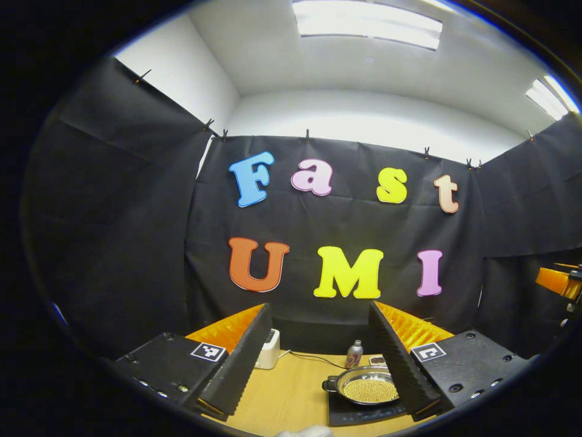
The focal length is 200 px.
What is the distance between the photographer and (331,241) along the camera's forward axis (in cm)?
74.5

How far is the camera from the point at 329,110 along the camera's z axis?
131.0cm

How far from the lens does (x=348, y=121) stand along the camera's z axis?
4.126 feet

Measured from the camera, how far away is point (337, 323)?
67.1 centimetres

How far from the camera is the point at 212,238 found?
833 millimetres

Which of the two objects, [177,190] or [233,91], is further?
[233,91]

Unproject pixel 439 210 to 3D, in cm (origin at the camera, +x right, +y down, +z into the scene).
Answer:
(65.4, -4.6, 67.7)

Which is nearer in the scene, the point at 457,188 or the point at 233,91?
the point at 457,188

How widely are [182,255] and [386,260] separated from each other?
0.90 m

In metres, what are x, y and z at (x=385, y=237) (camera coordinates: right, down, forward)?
(0.378, 0.088, 0.708)

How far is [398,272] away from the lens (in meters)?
0.67

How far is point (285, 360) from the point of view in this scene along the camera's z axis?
59.8cm

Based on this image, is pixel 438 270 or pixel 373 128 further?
pixel 373 128

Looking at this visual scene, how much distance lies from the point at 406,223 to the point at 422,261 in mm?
203

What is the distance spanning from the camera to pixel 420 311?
609mm

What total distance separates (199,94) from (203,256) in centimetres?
130.1
